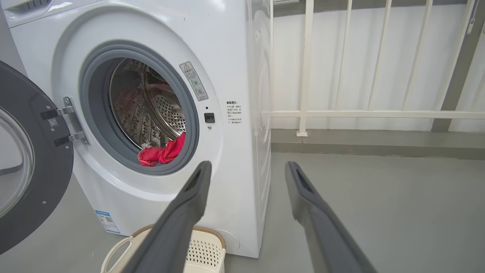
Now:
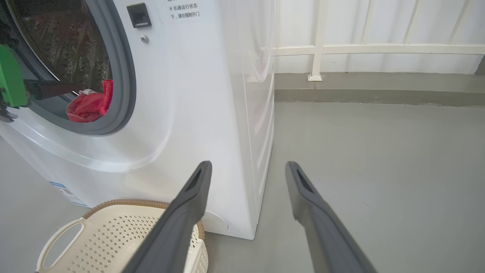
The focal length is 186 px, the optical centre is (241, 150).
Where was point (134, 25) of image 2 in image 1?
[205, 121]
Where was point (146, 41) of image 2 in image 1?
[210, 128]
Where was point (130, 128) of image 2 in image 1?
[184, 171]
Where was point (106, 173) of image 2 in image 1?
[155, 202]
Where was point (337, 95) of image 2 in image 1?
[320, 148]
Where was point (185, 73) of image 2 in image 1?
[229, 144]
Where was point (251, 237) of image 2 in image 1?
[257, 256]
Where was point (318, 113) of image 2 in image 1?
[306, 162]
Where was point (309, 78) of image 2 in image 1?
[297, 134]
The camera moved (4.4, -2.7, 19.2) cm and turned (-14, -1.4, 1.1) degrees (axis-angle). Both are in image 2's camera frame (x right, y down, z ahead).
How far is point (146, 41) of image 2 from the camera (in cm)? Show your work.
Same point in image 1: (210, 128)
Lens distortion: small
Corrected for the turn = (210, 128) rotated by (14, 1.4, -1.1) degrees = (212, 80)
Shift in x = 212 − 146 = 66 px
Pixels from centre = 212 − 241 = -29 px
Depth = (focal length × move right − pixels from centre × move ahead) ÷ shift = (186 × 4.4 − (-29) × 19.2) ÷ 66 = (818.4 − (-556.8)) ÷ 66 = 1375.2 ÷ 66 = 20.8 cm
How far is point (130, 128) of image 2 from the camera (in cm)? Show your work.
Same point in image 1: (184, 171)
Lens distortion: small
Corrected for the turn = (184, 171) rotated by (14, 1.4, -1.1) degrees = (189, 126)
Shift in x = 189 − 130 = 59 px
Pixels from centre = 189 − 241 = -52 px
Depth = (focal length × move right − pixels from centre × move ahead) ÷ shift = (186 × 4.4 − (-52) × 19.2) ÷ 59 = (818.4 − (-998.4)) ÷ 59 = 1816.8 ÷ 59 = 30.8 cm
